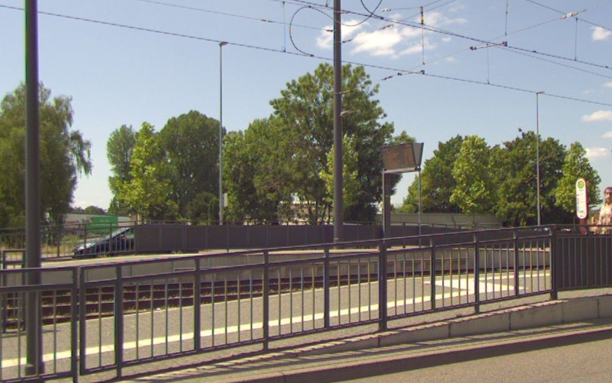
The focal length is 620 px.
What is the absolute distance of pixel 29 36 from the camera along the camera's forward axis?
17.0 feet

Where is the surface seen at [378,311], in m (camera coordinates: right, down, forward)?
(0.80, 1.27, 6.75)

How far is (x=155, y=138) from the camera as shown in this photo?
37.0 meters

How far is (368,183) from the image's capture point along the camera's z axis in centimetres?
5656

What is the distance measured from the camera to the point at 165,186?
3718 centimetres

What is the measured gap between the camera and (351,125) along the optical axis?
58.3 metres

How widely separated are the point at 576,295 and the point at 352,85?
50184mm

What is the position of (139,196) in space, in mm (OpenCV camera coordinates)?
(-9654, 317, 36193)

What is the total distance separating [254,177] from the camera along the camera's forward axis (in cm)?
6152

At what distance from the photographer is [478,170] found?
5040cm

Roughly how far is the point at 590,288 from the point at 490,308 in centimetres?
209

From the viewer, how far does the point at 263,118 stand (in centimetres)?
6876

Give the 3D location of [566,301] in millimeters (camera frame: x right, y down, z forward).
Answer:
(3436, 1388, 8085)

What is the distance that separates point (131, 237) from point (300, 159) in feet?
147

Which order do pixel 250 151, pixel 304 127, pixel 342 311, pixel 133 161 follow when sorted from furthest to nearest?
pixel 250 151, pixel 304 127, pixel 133 161, pixel 342 311

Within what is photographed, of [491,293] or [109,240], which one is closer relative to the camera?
[491,293]

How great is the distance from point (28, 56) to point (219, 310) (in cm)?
385

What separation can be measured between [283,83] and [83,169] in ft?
67.7

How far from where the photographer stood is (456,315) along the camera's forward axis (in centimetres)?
704

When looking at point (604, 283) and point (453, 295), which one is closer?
point (453, 295)

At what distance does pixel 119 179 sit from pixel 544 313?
31.9m

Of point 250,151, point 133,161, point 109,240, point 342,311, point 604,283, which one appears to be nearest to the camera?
point 342,311

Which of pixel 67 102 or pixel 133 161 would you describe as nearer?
pixel 133 161
